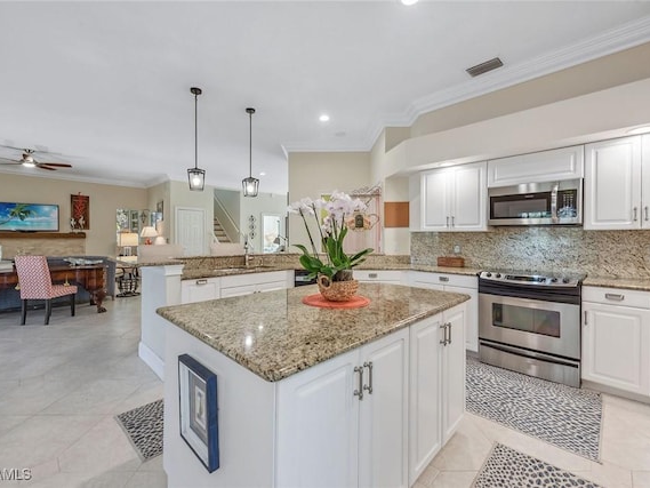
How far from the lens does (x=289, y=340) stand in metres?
1.16

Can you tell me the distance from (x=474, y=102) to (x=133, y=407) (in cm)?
427

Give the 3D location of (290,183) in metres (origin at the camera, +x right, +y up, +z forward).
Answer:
(-0.57, 1.00, 5.10)

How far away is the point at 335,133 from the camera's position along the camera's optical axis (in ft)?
15.1

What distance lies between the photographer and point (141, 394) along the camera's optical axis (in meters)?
2.53

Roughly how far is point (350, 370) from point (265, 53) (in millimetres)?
2678

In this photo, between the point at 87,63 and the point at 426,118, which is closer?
the point at 87,63

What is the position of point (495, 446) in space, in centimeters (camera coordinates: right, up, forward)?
(105, -125, 194)

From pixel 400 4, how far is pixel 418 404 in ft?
8.27

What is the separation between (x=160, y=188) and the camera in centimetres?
813

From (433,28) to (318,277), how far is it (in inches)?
84.3

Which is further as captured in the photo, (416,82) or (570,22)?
(416,82)

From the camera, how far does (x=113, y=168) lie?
6.86 meters

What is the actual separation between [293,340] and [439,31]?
102 inches

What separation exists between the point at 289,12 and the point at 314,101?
1.43 m

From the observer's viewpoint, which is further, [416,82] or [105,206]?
[105,206]

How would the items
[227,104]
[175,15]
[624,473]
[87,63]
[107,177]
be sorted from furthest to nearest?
[107,177] → [227,104] → [87,63] → [175,15] → [624,473]

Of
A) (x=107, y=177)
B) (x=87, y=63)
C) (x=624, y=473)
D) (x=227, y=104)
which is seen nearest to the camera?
(x=624, y=473)

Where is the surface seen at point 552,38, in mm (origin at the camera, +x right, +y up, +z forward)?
(1848, 1674, 2570)

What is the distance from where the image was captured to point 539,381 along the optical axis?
2789 mm

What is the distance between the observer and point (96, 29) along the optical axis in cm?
231

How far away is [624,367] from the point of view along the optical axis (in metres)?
2.45

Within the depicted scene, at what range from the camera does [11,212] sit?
6.66m
